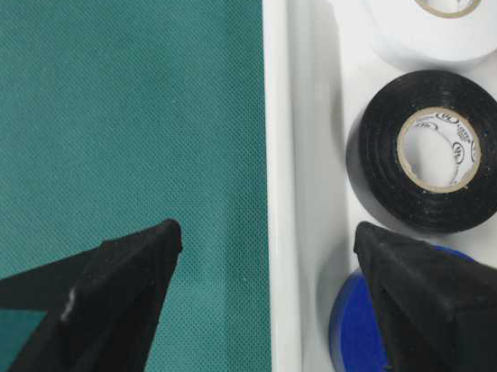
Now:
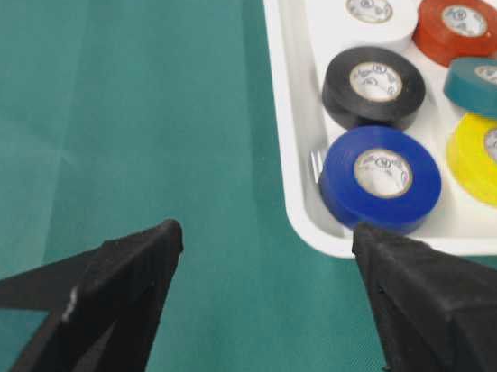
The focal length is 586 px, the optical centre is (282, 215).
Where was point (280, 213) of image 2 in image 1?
out of view
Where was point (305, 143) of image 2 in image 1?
[312, 253]
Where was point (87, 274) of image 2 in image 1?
on the gripper
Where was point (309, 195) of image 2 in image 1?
[312, 355]
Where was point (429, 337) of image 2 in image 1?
on the gripper
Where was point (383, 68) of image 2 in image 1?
[454, 120]
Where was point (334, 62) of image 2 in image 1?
[373, 109]
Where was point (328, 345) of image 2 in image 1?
out of view
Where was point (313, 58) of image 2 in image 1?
[339, 75]
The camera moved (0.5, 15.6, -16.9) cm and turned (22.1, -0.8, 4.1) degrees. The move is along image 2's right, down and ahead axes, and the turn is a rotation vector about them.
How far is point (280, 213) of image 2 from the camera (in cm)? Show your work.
Same point in image 1: out of view, so can't triangulate
Depth ≈ 36.5 cm
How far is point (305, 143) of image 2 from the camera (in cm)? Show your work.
Same point in image 1: (312, 253)
Lens distortion: small
Corrected for the turn = (312, 253) rotated by (-22.1, 0.8, -4.1) degrees = (336, 495)
Parallax in y = 495 − 143 = 352 px
Pixels from centre = 495 − 215 = 280 px
Depth = (focal length × move down − pixels from centre × move ahead) / parallax = (586 × 15.6 − 280 × (-16.9)) / 352 = (9141.6 − (-4732)) / 352 = 13873.6 / 352 = 39.4 cm
